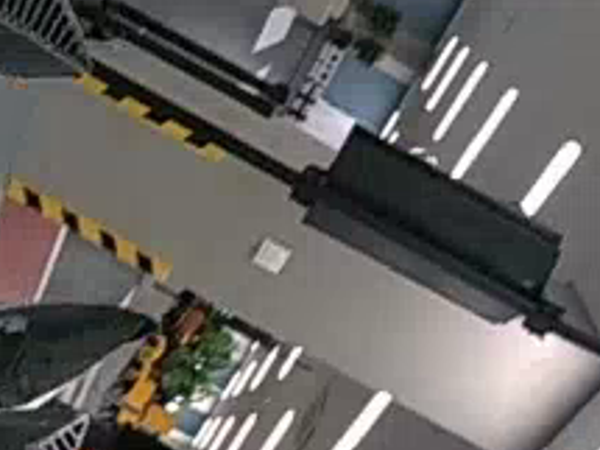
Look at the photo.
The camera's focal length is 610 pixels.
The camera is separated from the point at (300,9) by 668.8 centimeters.
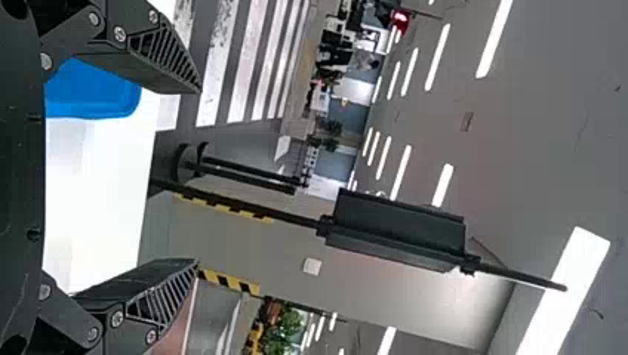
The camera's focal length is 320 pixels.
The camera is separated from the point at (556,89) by 251.7 centimeters.
